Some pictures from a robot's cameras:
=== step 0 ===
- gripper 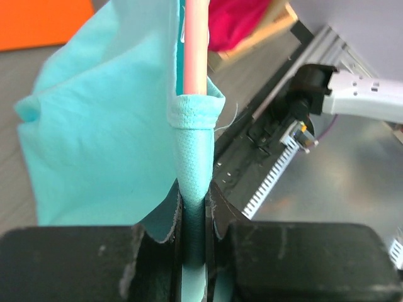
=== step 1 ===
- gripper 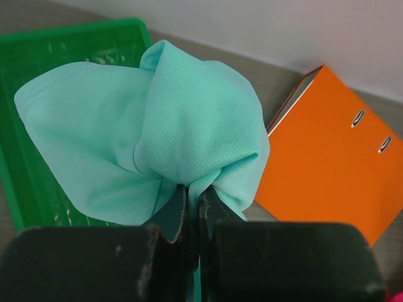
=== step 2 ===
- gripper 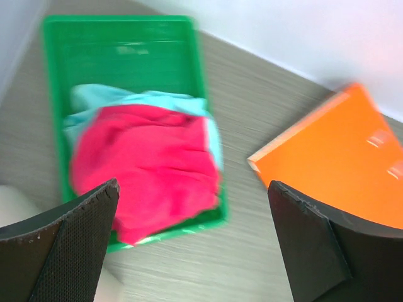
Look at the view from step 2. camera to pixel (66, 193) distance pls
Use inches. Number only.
14.3

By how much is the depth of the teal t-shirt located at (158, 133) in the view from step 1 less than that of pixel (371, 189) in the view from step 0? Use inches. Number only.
19.4

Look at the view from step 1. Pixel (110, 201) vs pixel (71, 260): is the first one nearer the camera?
no

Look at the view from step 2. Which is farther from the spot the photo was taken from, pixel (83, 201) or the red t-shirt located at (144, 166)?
red t-shirt located at (144, 166)

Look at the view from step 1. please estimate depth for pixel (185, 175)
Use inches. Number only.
4.6

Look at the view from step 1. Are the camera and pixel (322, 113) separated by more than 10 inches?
yes

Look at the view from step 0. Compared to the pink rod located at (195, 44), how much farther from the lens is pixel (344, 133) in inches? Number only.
19.8

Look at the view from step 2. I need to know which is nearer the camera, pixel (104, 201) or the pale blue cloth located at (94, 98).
pixel (104, 201)

